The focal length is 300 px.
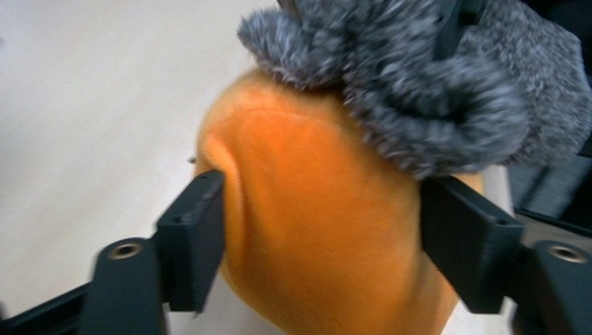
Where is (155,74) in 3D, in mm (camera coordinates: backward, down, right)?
(-298, -92, -138)

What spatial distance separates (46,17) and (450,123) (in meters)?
0.51

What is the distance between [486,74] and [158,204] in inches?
7.72

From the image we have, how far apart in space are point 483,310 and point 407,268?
0.02 metres

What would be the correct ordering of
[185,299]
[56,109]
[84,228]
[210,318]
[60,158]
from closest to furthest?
[185,299] < [210,318] < [84,228] < [60,158] < [56,109]

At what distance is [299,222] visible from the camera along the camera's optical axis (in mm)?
88

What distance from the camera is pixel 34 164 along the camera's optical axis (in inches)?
9.01

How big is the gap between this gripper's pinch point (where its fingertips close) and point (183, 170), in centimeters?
14.0

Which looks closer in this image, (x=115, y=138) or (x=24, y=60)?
(x=115, y=138)

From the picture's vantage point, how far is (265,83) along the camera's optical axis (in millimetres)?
96

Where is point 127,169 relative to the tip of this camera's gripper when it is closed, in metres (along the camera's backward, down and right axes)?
(-0.109, -0.006, -0.134)

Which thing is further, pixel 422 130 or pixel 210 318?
pixel 210 318

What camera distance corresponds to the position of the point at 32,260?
0.18m

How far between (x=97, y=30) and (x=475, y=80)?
42.7 centimetres

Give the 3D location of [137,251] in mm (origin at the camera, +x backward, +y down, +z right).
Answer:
(-64, 18, -34)

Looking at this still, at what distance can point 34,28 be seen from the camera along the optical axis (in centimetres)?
36.6

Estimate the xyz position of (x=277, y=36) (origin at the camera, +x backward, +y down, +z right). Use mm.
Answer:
(-89, -38, -6)

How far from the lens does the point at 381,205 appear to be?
0.281 ft

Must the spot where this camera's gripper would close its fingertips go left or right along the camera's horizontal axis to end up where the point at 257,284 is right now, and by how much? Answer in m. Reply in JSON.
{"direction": "left", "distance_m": 0.022}

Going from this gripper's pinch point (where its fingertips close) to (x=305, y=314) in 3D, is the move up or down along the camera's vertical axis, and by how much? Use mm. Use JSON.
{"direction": "down", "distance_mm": 37}

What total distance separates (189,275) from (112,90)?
278 mm

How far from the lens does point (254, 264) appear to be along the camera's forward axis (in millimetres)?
94

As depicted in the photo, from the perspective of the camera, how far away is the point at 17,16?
0.39 m

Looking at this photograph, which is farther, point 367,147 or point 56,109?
point 56,109

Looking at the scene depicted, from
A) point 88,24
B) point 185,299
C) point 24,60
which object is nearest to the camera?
point 185,299

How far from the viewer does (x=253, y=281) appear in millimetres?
96
